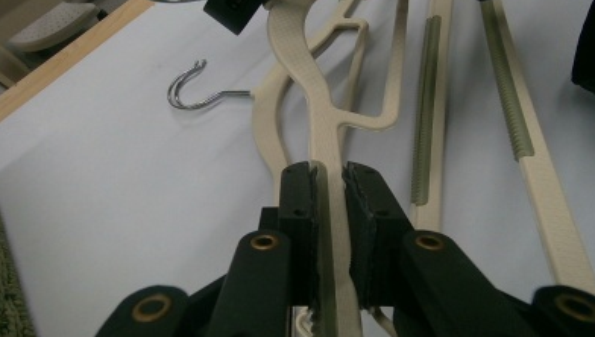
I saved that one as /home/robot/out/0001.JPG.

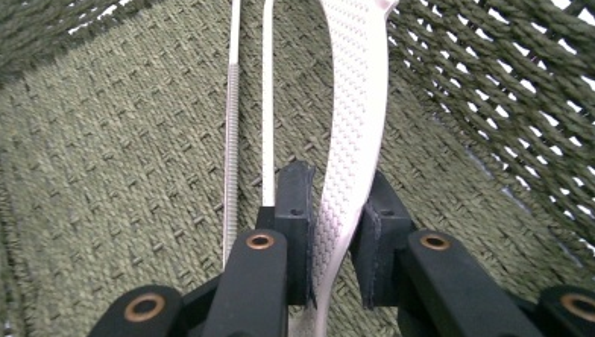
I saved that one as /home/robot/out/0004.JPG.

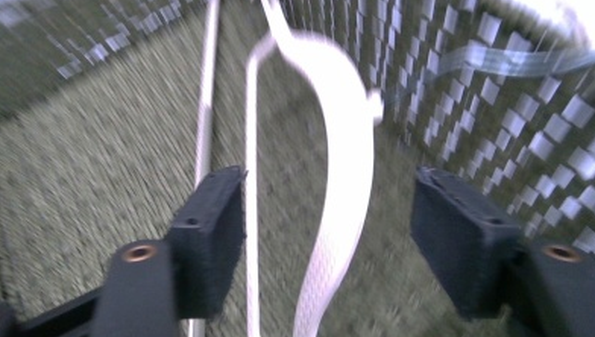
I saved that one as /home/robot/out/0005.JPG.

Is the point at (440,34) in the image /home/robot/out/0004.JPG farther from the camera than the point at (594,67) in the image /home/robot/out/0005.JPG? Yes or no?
yes

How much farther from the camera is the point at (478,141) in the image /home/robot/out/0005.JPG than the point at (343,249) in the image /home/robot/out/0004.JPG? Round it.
3 inches

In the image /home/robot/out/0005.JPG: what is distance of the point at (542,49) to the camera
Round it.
about 4 inches

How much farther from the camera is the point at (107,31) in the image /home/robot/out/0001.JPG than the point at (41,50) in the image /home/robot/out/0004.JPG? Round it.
6 inches

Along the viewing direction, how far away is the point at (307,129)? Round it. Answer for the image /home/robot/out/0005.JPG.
about 9 inches

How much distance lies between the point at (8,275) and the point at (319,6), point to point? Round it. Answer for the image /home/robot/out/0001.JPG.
about 12 inches

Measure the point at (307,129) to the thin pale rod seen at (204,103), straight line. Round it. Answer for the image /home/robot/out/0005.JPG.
about 3 inches

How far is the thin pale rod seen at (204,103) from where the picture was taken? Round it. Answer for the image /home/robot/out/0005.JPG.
about 9 inches

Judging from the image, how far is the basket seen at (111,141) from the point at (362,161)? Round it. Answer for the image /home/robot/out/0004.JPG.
about 7 inches

